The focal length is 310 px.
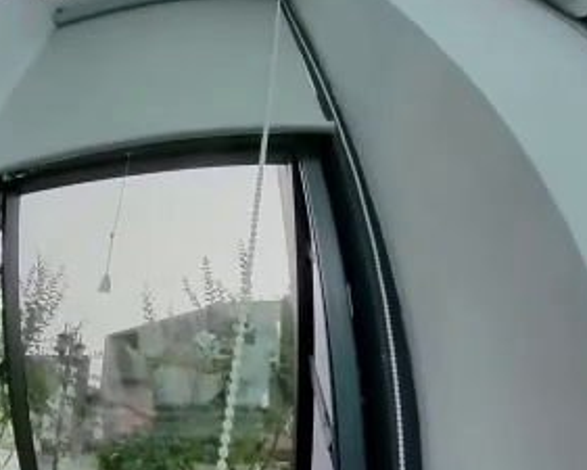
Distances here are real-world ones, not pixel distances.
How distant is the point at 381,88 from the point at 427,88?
11.9 cm

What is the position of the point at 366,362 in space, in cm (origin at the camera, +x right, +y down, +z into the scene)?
(9.3, 14.6, 36.1)

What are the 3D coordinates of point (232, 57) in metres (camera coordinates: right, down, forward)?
(-0.115, -0.398, 0.703)

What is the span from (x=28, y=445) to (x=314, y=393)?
65.6 centimetres

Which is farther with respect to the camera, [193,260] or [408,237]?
[193,260]

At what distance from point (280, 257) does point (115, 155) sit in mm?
397

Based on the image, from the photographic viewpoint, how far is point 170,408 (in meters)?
0.527

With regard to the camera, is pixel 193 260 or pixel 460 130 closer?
pixel 460 130

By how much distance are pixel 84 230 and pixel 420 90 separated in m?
0.633

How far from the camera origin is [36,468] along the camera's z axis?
41.6 cm

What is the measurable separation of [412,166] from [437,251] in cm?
10.3

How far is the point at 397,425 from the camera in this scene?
0.292 m

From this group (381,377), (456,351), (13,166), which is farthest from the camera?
(13,166)

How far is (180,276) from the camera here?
0.602 meters

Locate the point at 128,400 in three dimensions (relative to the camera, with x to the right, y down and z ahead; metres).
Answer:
(-0.330, 0.321, 0.515)

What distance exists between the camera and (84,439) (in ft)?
1.539

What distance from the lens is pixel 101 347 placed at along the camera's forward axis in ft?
1.753

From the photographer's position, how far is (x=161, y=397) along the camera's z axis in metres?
0.530

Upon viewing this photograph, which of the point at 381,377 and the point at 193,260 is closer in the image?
the point at 381,377

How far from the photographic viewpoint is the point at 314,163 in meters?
0.560

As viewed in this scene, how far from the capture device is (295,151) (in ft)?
1.917

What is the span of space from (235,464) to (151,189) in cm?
60.5

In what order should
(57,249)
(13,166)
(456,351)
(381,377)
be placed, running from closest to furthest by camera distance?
(456,351)
(381,377)
(13,166)
(57,249)
